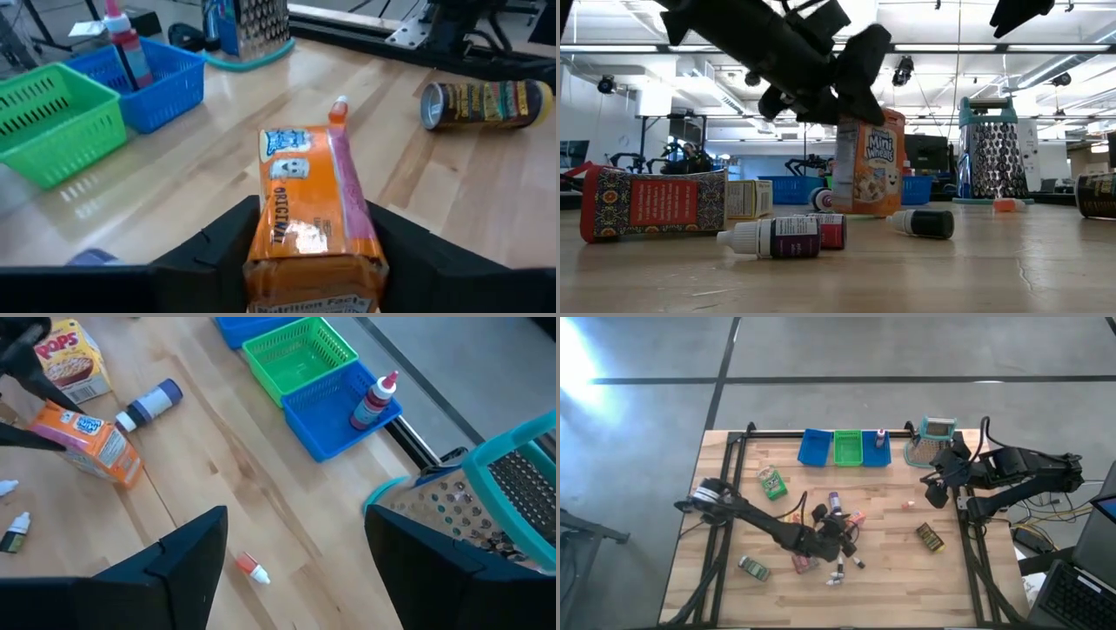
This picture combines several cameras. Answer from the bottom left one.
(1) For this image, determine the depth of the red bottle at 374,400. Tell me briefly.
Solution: The depth is 390 mm.
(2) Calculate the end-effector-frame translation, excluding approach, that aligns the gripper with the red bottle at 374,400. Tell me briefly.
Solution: Translate 124 mm to the right and 13 mm up.
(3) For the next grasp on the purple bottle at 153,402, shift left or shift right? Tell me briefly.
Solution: I'm going with left.
